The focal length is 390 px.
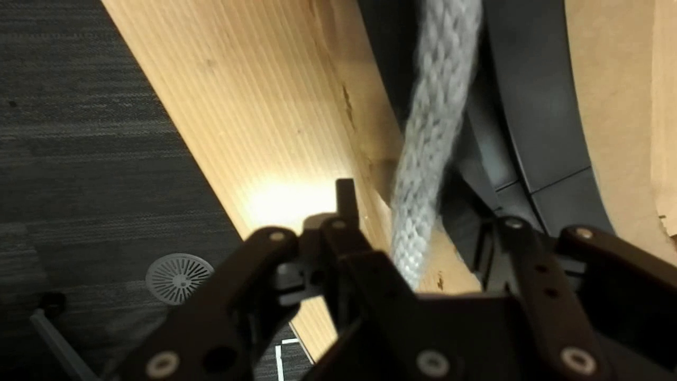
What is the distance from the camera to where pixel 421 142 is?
13.8 centimetres

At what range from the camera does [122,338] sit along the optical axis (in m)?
1.43

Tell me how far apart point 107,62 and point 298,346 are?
1.21 m

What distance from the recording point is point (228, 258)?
0.11 meters

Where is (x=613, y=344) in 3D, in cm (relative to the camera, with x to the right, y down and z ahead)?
(5.7, 3.2, 8.1)

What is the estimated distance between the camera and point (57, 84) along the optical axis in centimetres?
100.8

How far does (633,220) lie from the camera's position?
208 millimetres

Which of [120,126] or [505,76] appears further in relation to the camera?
[120,126]

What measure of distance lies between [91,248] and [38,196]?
0.708ft

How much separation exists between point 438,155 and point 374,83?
4.0cm

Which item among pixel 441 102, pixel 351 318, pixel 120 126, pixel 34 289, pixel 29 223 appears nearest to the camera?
pixel 351 318

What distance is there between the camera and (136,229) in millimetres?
1234

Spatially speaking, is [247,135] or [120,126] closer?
[247,135]

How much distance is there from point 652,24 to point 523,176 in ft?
0.27

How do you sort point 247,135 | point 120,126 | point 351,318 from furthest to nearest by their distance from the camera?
point 120,126
point 247,135
point 351,318

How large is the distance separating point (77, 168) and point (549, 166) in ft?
4.17

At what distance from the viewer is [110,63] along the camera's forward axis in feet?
3.31

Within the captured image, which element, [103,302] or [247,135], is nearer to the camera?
[247,135]

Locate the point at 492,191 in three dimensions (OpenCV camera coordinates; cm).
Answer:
(6.2, -0.1, 15.7)

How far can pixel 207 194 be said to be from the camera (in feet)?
4.01

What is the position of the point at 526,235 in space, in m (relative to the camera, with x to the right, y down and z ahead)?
(0.056, 0.013, 0.118)

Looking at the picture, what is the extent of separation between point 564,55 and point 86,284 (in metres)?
1.53

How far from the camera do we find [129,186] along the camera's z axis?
1165 mm
